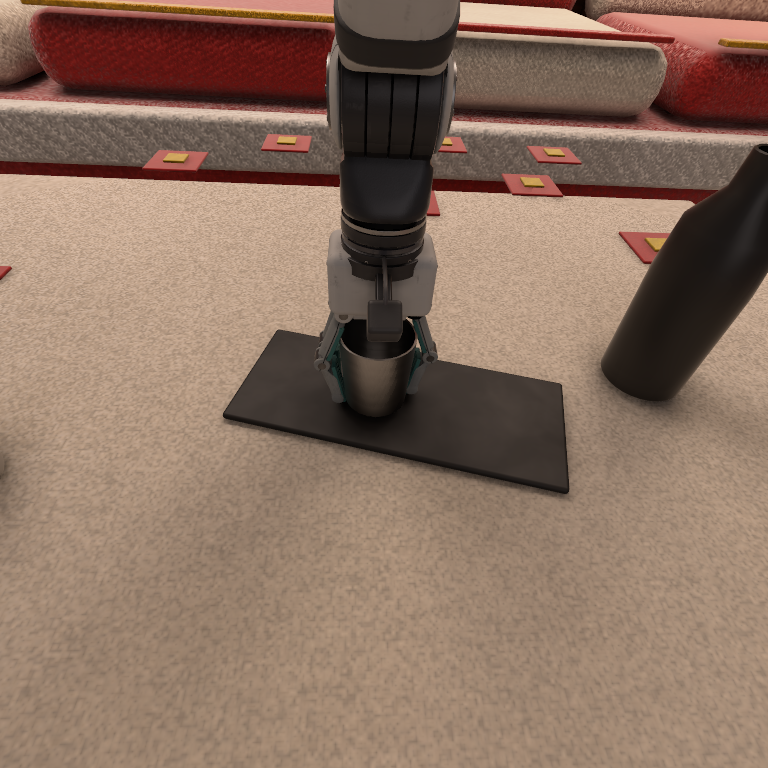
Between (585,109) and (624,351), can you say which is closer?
(624,351)

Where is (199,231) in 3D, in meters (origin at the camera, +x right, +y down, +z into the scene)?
(-0.286, -0.237, 0.696)

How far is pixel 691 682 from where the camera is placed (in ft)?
0.988

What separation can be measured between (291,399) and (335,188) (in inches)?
21.33

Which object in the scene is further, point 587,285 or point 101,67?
point 101,67

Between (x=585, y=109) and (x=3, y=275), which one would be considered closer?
(x=3, y=275)

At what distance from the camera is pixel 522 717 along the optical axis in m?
0.283

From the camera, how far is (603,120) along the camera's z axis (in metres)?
1.467

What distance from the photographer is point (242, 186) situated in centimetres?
82.1

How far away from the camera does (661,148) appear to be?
1353mm

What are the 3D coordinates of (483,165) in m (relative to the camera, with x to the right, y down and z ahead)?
(0.304, -0.668, 1.371)

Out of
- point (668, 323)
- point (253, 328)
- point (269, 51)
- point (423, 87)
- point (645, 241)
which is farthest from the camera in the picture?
point (269, 51)

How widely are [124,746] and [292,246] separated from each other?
59.1 centimetres

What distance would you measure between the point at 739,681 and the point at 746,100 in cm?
181.0

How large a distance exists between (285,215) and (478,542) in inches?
24.11

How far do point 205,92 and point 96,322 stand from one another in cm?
120.4

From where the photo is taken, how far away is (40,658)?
0.291 meters

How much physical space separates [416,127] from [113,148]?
1.422m

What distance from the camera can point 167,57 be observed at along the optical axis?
4.238 ft

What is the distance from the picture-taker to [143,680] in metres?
0.286

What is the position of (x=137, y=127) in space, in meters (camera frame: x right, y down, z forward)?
(-0.696, -0.724, 1.266)

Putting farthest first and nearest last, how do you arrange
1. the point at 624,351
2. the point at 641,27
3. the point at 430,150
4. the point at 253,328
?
the point at 641,27
the point at 253,328
the point at 624,351
the point at 430,150

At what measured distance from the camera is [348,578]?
337 mm
